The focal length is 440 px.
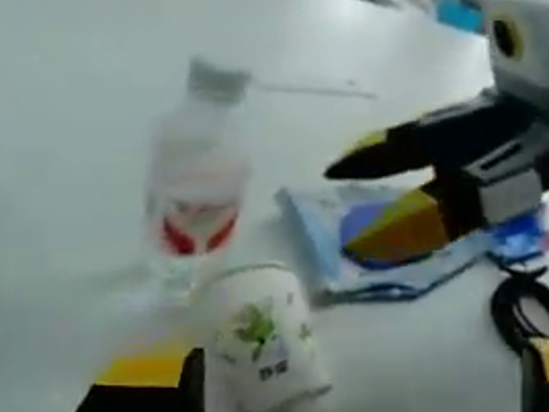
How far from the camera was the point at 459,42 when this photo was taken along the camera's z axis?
1.228 metres

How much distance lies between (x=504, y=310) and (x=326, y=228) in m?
0.189

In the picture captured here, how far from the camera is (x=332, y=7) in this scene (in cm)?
102.3

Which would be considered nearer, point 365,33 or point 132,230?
point 132,230

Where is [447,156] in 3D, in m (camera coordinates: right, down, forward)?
(0.104, -0.029, 0.246)

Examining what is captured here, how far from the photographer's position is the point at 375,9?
1165mm

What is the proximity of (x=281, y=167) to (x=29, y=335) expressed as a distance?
0.299 metres

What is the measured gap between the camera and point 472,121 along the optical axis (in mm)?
235

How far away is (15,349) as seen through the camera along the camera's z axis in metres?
0.234

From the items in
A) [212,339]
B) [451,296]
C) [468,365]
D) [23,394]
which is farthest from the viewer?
[451,296]

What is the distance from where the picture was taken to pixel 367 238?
202mm

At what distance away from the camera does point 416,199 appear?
7.77 inches

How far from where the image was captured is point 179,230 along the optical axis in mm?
238

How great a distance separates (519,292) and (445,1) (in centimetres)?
189.6

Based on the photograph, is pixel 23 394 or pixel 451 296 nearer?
pixel 23 394

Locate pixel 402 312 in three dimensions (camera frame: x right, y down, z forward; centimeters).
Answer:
(10.5, 9.2, 34.9)

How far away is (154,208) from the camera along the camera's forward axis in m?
0.244

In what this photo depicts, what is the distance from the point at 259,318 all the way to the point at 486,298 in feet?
0.861

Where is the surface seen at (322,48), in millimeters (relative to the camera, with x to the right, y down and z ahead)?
(84, -291, 765)

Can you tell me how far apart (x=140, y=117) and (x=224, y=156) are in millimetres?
265

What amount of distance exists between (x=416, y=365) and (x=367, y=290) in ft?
0.246

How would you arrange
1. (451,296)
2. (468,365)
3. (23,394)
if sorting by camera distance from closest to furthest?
(23,394) < (468,365) < (451,296)

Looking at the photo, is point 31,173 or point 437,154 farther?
point 31,173
